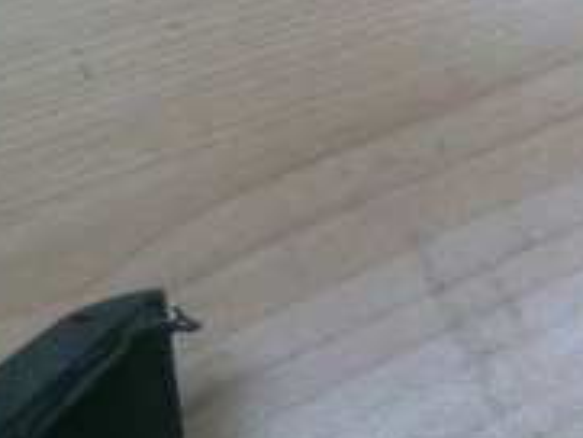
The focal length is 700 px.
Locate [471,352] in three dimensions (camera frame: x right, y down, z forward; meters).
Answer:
(0.026, 0.019, 0.098)

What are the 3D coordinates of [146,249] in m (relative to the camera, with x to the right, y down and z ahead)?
(-0.022, 0.005, 0.118)

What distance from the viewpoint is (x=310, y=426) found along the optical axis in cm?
9.8

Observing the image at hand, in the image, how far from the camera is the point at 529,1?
13.1 cm

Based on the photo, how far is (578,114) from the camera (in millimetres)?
116

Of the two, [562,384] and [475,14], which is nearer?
[562,384]

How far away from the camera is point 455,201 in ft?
0.37

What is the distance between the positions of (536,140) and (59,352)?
8.1 centimetres

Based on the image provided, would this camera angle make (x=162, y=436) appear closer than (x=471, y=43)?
Yes

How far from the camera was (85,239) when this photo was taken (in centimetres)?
12.1

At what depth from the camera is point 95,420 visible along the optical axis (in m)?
0.07

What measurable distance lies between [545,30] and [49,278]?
0.316 feet

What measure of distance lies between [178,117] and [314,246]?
1.45 inches

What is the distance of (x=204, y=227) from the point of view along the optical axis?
0.12m

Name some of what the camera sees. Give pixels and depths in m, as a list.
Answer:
- table (394, 133): 0.121 m

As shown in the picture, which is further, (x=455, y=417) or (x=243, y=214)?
(x=243, y=214)

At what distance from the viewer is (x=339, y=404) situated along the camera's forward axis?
0.323 feet

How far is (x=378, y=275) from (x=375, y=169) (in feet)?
0.07
